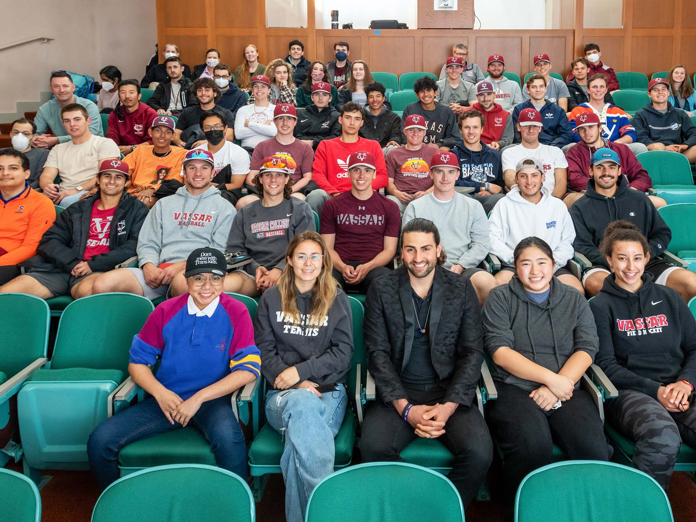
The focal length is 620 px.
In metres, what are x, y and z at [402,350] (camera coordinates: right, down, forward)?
(0.23, 0.38, 2.60)

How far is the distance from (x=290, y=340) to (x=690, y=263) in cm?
232

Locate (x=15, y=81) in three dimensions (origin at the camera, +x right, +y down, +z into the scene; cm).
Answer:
(-391, -212, 763)

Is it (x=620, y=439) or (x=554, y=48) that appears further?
(x=554, y=48)

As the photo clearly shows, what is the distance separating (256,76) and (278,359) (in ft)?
12.3

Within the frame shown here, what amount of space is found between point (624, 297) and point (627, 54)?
23.4ft

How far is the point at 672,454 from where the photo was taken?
2.14 meters

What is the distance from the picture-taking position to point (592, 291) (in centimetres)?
317

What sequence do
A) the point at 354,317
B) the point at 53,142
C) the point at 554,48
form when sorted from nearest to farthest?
the point at 354,317, the point at 53,142, the point at 554,48

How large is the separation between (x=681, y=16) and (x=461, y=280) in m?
7.80

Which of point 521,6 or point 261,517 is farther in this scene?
point 521,6

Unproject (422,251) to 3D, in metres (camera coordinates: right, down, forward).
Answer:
(0.31, -0.04, 2.62)

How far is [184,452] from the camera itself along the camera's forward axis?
2.29 m

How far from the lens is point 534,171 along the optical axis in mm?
3549

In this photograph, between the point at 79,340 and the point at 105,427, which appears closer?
the point at 105,427

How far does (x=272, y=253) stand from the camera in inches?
143

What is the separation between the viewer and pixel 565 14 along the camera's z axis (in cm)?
886

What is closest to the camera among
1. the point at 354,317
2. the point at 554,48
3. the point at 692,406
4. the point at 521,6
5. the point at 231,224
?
the point at 692,406

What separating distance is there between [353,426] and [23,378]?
1.35 metres

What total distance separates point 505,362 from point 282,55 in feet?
23.7

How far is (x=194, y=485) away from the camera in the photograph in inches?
64.2

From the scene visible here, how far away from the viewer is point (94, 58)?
364 inches

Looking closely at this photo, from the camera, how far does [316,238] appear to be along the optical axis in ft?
8.86
